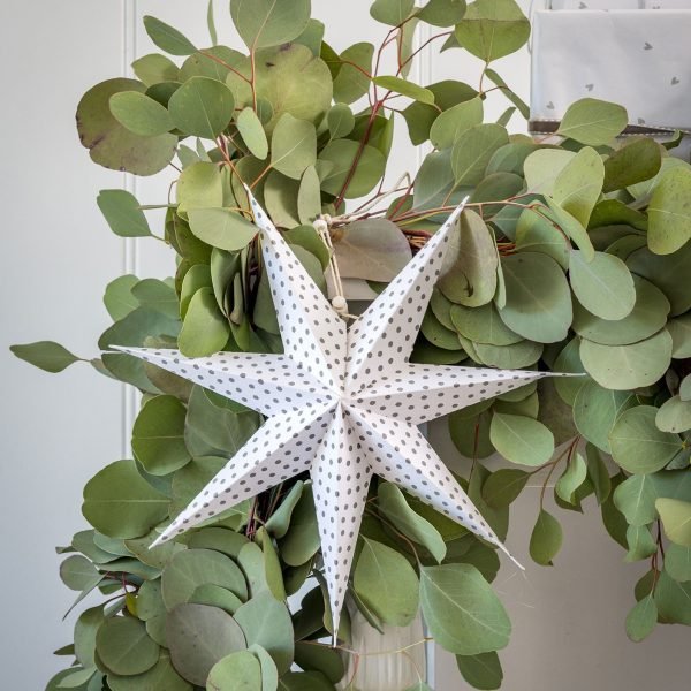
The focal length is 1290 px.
Depth to the round green leaf at 629,324, please. Measure in centimetres. No need to be exact. Tell me briefly. -> Estimated at 89 cm.
Depth to the white paper star at 340,404, please. Measure in centimetres. No need to be exact. Tell me briefly. -> Estimated at 89 cm.
Depth to the eucalyptus leaf at 116,136, please. Measure in centimetres. No need to be exact. Tell me briefly. -> Estimated at 99 cm.
Depth to the knotted twine loop, please. Measure in centimetres. No need to be exact. Tell me briefly. -> Estimated at 95 cm.
Depth to the spot at 604,340, please. Measure in centimetres. No need to be exact. Tell me briefly. -> Estimated at 90 cm.
Depth to the spot at 357,63, please. Measure in centimetres. No need to be exact. Tell me briefly. -> Estimated at 106 cm.
